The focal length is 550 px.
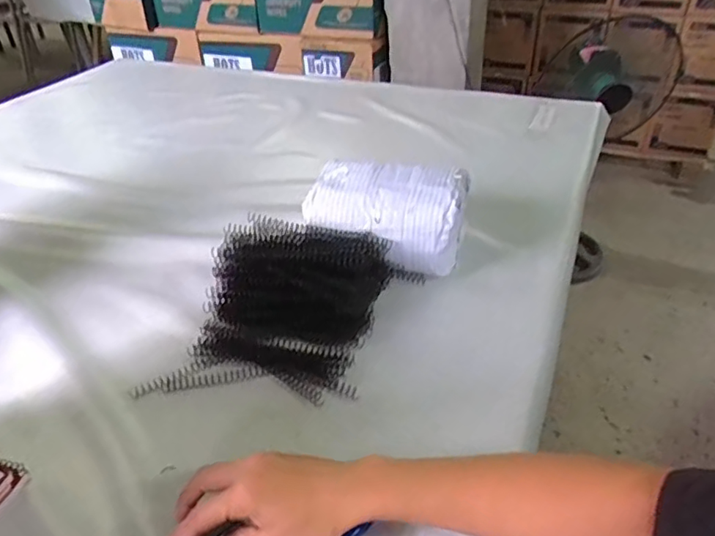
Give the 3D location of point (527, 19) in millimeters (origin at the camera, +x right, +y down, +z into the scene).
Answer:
(682, -1000, 2218)

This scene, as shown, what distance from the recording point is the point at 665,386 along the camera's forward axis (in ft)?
4.92

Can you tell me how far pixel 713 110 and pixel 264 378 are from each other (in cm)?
248.1

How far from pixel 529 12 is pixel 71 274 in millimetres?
2112

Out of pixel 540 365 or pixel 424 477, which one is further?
pixel 540 365

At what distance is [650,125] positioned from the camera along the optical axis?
230.6cm

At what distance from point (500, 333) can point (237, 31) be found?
5.321 ft

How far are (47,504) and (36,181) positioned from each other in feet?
2.00

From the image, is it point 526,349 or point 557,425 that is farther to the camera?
point 557,425

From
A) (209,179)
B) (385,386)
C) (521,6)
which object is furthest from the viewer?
(521,6)

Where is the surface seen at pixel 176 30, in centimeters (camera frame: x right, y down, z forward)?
(-63.0, -82.9, 192.3)

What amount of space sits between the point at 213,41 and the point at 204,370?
1654 millimetres

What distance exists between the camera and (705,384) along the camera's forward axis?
1497mm

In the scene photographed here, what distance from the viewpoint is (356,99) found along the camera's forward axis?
1.13 m

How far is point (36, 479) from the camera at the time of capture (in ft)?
1.56

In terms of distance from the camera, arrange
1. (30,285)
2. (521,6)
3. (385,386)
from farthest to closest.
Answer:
(521,6), (30,285), (385,386)

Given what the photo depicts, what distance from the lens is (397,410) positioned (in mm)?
503

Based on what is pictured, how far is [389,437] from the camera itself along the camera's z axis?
48.1 cm

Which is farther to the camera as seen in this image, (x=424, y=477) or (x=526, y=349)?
(x=526, y=349)

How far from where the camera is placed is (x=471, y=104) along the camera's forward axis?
1.01 m

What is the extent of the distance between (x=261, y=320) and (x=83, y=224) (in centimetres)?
39.7

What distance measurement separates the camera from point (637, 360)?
158.5 cm

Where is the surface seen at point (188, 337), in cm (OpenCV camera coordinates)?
(-18.2, 7.5, 59.3)
